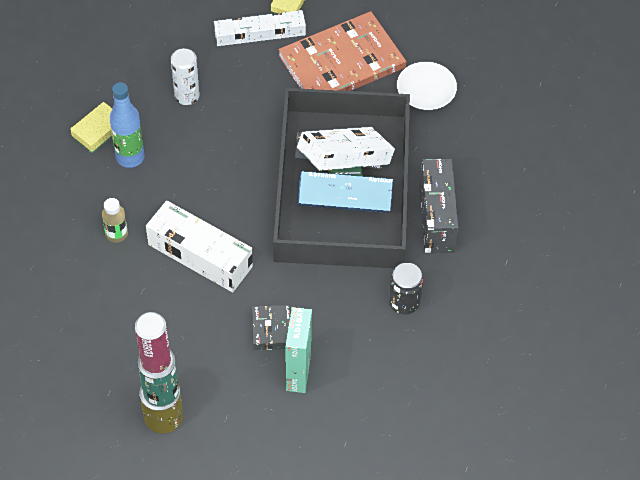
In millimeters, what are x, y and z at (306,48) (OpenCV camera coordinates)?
(-29, -415, 3457)

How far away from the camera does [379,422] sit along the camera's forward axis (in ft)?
9.894

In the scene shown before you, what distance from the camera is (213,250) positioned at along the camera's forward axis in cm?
312.4

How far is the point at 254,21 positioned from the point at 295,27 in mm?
90

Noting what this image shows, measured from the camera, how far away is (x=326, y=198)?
10.362 feet

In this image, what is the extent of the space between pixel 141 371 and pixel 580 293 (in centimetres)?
91.5

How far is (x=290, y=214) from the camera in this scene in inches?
128.11

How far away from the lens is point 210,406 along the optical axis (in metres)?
3.028

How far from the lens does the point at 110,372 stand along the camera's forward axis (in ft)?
10.048

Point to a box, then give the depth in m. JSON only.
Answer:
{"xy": [345, 192], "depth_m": 3.160}

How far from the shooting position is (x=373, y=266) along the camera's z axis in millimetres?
3192

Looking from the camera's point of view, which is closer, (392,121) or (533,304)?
(533,304)

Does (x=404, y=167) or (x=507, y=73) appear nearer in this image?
(x=404, y=167)

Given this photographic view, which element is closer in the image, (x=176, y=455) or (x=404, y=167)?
(x=176, y=455)

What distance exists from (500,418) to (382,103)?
0.736m

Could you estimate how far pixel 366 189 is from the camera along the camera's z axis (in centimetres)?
316.2

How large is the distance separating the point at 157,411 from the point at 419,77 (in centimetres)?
98.8

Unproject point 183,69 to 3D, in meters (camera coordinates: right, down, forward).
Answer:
(-0.281, -0.351, 3.289)
